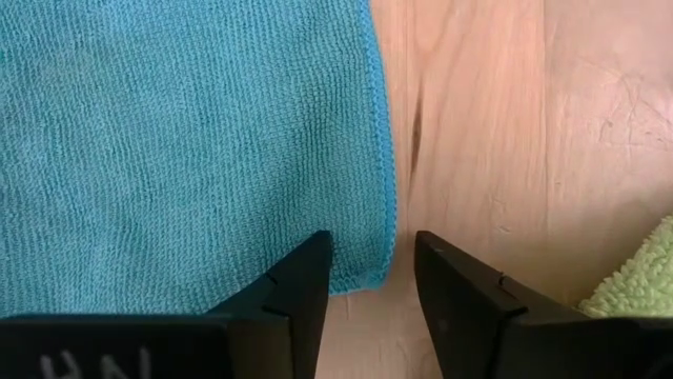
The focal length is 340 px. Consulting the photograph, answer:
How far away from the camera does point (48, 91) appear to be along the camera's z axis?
0.103 meters

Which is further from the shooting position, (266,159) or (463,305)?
(266,159)

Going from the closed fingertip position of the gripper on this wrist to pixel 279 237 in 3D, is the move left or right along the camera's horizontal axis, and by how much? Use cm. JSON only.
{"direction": "left", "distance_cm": 2.9}

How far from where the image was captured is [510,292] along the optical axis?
0.066 metres

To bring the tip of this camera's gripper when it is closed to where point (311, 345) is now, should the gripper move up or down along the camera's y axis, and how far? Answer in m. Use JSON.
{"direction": "down", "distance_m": 0.019}

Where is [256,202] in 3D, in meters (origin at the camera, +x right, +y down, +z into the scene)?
(-0.025, 0.003, 0.104)

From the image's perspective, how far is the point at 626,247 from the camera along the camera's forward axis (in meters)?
0.107

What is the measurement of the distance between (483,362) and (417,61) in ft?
0.286

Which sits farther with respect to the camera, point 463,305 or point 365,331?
point 365,331

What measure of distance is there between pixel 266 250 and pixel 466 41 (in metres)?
0.092

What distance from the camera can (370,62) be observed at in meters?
0.104

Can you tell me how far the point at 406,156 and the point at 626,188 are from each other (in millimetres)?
71

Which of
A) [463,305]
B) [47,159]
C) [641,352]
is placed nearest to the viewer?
[641,352]

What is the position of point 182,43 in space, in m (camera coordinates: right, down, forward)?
(-0.048, -0.045, 0.103)

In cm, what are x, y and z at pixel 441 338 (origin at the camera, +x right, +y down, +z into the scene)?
(2.5, 3.6, 8.4)

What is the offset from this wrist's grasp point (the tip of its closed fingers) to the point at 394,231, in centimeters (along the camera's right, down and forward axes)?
(0.7, -0.7, -0.6)

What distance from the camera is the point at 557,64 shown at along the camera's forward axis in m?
0.109

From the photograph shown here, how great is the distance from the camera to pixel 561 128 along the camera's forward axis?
10.8cm

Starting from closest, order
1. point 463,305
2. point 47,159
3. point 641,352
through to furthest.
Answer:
1. point 641,352
2. point 463,305
3. point 47,159

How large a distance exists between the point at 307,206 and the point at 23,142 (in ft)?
0.287

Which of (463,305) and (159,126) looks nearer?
(463,305)

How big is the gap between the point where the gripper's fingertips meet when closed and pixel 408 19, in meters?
0.076

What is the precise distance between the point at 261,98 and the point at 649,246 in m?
0.119

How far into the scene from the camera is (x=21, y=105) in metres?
0.102

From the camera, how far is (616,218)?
10.8 centimetres

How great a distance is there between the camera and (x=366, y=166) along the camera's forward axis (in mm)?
103

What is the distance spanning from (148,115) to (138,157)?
13mm
